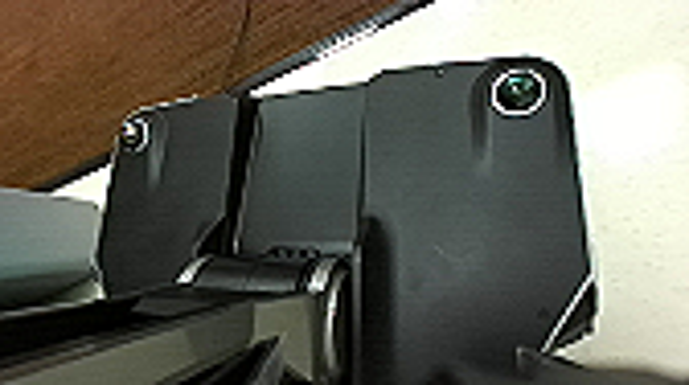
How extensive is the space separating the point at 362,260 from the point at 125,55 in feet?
3.043

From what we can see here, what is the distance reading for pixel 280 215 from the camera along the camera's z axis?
49.7 cm

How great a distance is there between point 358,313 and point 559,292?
0.200 metres

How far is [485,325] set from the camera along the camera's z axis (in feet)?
1.262

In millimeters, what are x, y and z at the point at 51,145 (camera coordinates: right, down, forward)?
(-836, -135, 1058)

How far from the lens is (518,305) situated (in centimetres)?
37.7

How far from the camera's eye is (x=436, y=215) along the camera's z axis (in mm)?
411

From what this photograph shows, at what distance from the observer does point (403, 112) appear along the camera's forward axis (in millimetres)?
448

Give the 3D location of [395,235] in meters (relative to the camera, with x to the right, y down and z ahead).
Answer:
(0.059, 0.049, 0.417)

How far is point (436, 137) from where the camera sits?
1.412 feet

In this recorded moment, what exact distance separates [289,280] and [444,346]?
18.3 cm

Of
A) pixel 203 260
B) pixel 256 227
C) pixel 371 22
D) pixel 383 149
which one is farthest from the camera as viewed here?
pixel 371 22

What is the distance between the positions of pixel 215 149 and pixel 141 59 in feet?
1.989

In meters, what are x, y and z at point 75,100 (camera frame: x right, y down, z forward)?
(-0.748, -0.259, 1.033)

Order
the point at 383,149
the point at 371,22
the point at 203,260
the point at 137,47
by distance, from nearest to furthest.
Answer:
the point at 203,260 < the point at 383,149 < the point at 371,22 < the point at 137,47

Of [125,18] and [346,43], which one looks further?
[125,18]

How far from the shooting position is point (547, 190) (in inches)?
15.22

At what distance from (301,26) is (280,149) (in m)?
0.416

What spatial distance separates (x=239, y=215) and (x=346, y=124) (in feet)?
0.628

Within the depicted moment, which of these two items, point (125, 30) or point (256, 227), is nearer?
point (256, 227)

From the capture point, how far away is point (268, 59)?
0.845 meters

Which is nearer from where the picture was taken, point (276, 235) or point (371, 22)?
point (276, 235)

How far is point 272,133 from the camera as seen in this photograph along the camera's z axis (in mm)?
534
